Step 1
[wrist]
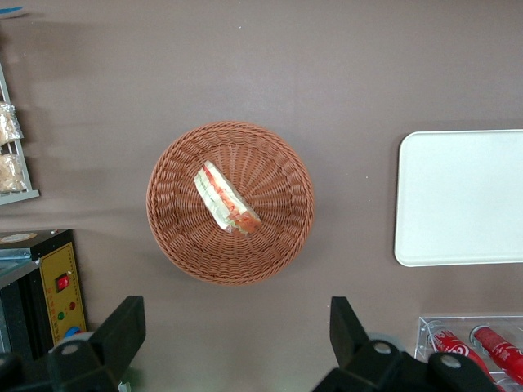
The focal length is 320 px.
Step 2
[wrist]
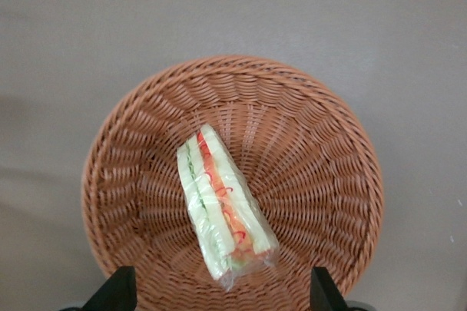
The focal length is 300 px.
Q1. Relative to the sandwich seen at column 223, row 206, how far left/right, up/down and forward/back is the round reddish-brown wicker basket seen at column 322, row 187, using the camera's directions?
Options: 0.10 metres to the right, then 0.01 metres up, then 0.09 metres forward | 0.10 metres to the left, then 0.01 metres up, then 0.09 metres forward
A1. 0.10 metres to the right, then 0.01 metres up, then 0.09 metres forward

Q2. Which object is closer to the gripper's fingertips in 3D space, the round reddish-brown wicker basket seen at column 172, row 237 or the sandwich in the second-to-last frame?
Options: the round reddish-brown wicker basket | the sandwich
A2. the sandwich

